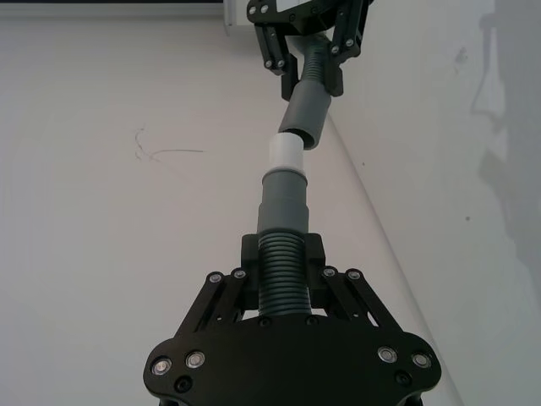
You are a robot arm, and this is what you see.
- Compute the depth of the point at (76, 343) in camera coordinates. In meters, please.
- 0.436 m
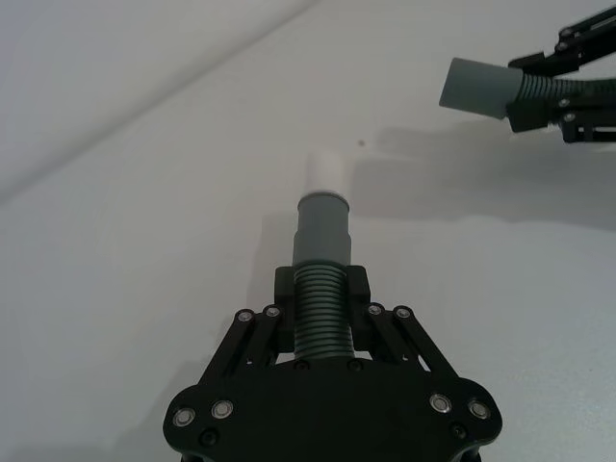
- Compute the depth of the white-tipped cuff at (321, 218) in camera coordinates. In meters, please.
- 0.176 m
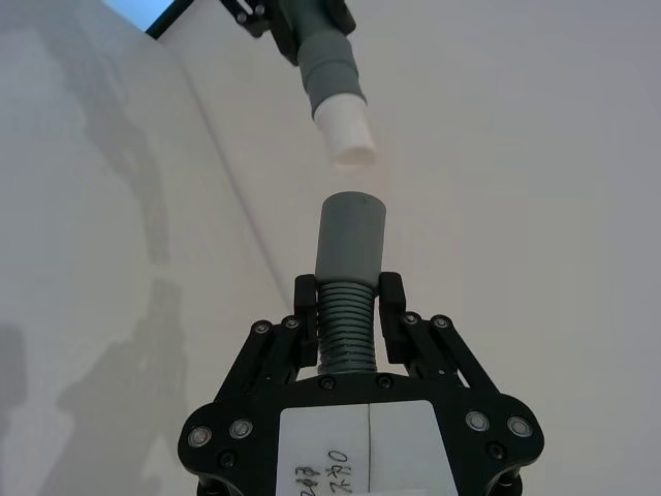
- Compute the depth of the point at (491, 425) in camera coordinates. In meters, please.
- 0.106 m
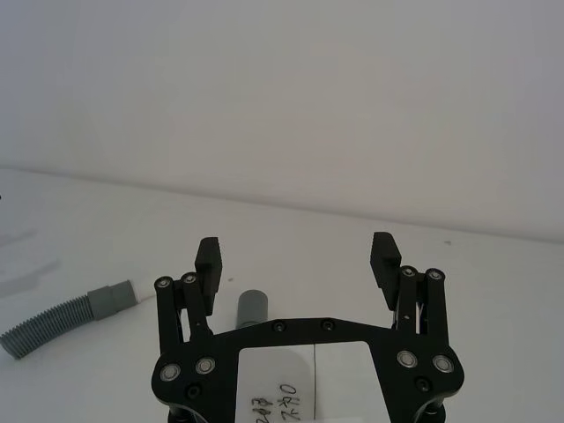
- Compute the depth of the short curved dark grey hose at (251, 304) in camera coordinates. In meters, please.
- 0.311 m
